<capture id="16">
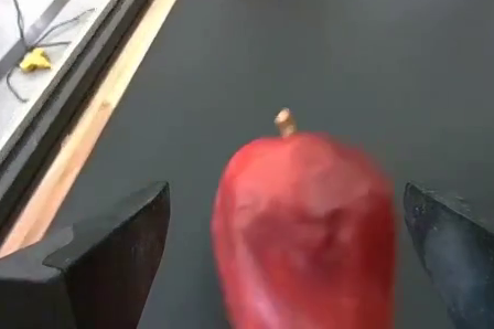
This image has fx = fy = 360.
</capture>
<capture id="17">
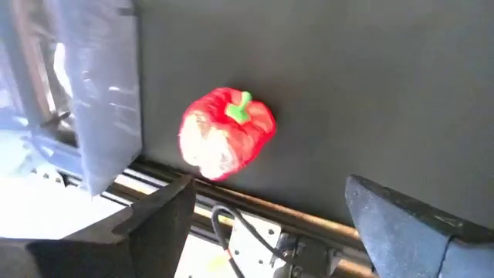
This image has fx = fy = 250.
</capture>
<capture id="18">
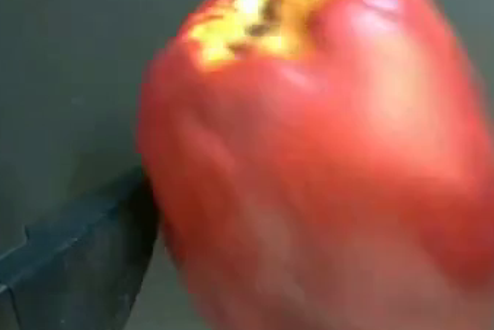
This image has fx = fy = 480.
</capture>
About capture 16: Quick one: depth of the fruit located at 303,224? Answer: 10.9 cm
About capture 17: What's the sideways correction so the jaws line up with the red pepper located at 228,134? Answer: 2.6 cm left
